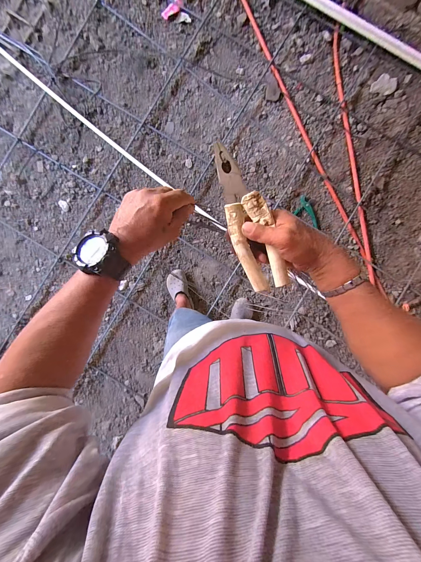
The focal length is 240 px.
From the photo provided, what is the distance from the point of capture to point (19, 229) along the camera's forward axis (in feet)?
4.057

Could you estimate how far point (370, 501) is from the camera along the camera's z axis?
0.149 meters

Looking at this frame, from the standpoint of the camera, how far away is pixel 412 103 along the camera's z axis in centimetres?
126.4

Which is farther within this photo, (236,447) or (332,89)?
(332,89)

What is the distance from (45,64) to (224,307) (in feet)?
4.981

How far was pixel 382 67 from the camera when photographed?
1257 millimetres

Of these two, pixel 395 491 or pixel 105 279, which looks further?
pixel 105 279

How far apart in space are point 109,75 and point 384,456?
5.621 ft

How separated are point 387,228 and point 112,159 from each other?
148.6 centimetres

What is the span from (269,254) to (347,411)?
19.7cm

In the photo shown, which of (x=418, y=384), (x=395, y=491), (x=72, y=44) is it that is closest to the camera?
(x=395, y=491)

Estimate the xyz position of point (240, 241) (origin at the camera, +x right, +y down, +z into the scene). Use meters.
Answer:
(0.041, -0.054, 0.335)

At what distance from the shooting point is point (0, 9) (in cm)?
122.9

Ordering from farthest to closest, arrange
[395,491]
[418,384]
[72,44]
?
[72,44], [418,384], [395,491]

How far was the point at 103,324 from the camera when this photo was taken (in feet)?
4.116

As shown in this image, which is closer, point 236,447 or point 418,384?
point 236,447

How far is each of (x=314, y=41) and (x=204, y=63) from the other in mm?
575

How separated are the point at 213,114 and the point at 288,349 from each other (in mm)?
1336

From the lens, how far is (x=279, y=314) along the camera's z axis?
4.250ft

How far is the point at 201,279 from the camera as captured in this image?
128.9cm

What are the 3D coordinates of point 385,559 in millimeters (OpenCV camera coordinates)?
(95, 151, 132)

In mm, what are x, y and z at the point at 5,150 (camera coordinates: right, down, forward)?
(-1043, -665, 1238)

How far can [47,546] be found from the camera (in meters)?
0.140
